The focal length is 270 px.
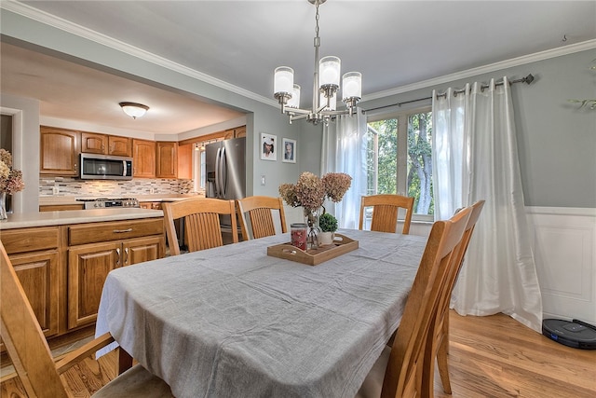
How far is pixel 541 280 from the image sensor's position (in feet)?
7.61

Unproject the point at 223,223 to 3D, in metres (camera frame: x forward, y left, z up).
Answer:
(3.91, 1.07, -0.35)

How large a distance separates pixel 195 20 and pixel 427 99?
7.60ft

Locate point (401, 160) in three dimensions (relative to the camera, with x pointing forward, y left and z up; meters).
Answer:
(3.12, -1.20, 0.44)

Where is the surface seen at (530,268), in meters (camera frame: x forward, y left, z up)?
(2.28, -1.97, -0.59)

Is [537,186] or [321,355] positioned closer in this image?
[321,355]

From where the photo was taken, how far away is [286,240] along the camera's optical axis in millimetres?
1706

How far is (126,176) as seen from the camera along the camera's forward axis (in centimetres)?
491

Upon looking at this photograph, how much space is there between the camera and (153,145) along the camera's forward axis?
5359mm

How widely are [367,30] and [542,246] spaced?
91.2 inches

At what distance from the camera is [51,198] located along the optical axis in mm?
4371

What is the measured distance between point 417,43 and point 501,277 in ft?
7.02

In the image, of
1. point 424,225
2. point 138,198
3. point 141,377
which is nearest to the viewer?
point 141,377

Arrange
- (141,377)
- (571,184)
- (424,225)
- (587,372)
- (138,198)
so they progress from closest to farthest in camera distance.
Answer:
(141,377)
(587,372)
(571,184)
(424,225)
(138,198)

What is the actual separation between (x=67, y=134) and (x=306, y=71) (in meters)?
4.17

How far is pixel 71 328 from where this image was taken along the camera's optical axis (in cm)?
191

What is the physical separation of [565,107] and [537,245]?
1.17 m

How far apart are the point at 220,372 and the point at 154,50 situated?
2.54m

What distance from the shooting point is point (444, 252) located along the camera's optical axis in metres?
0.66

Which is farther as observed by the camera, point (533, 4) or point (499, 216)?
point (499, 216)

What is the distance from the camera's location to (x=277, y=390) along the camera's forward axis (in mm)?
476

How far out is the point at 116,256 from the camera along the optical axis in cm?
211
